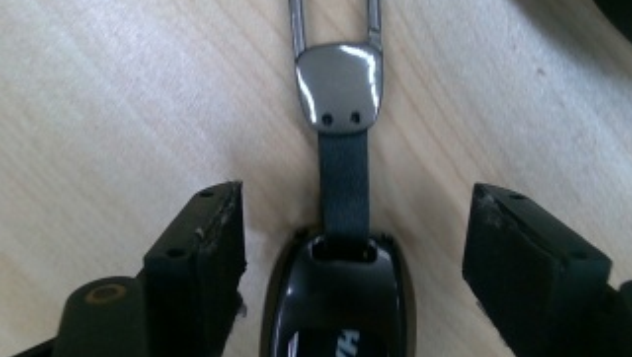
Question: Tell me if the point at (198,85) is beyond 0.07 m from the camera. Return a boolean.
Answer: True

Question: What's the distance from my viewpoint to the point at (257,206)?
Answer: 0.118 m

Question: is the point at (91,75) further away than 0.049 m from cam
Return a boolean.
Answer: True

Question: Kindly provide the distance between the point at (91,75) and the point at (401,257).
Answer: 0.093 m

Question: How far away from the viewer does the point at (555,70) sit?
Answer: 0.106 m

